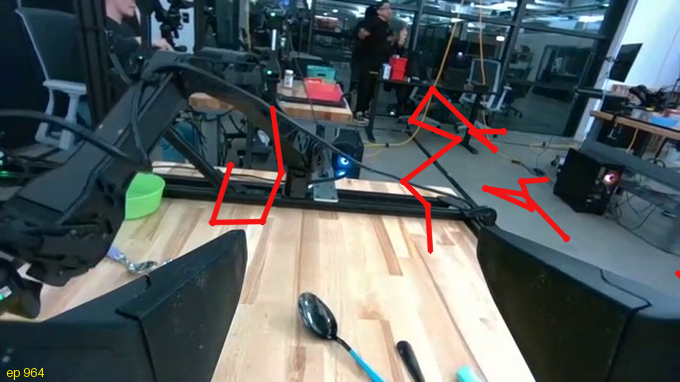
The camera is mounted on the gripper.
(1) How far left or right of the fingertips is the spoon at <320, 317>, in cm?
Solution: Left 3.3cm
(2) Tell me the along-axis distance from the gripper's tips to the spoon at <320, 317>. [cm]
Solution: 24.5cm
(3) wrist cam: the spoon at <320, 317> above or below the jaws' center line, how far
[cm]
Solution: Down 24.0cm
